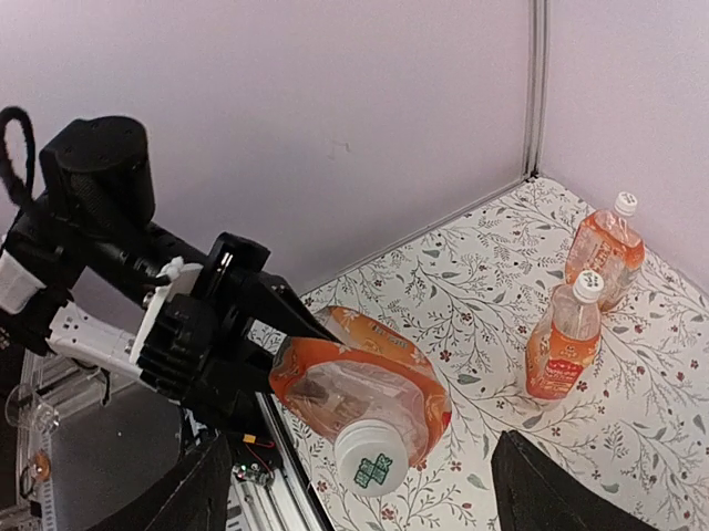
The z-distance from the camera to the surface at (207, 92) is 0.439 m.
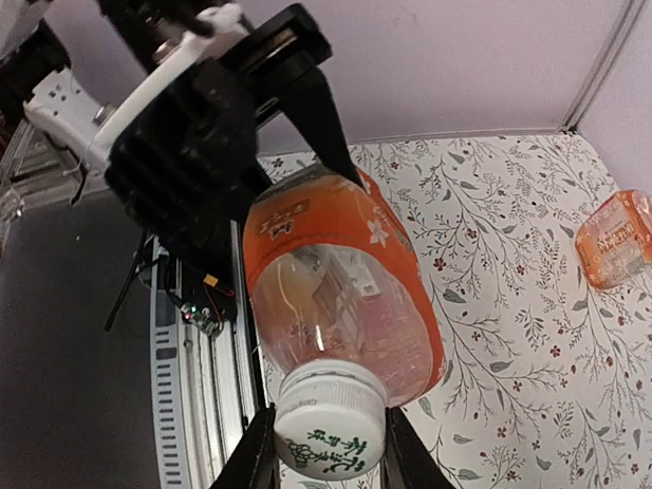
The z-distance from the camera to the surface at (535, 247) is 0.485 m.
